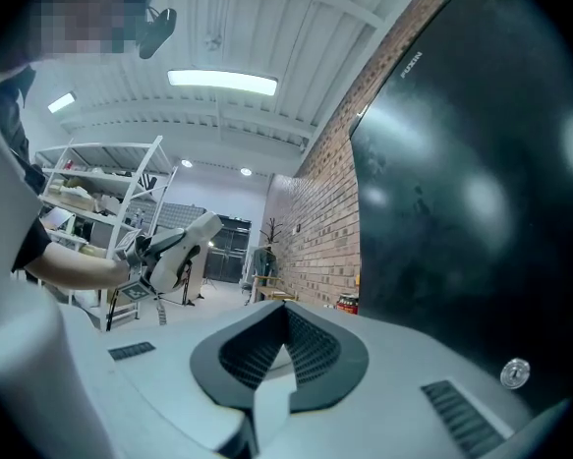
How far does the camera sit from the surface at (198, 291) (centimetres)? Roughly 283 cm
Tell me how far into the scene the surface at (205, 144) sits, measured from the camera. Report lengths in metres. Roughly 2.00 m
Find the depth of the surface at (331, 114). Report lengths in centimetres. Roughly 132 cm
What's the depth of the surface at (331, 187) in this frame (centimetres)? Roughly 115 cm
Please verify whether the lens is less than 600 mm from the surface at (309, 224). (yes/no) No
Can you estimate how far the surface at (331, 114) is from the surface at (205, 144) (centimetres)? Roughly 189 cm
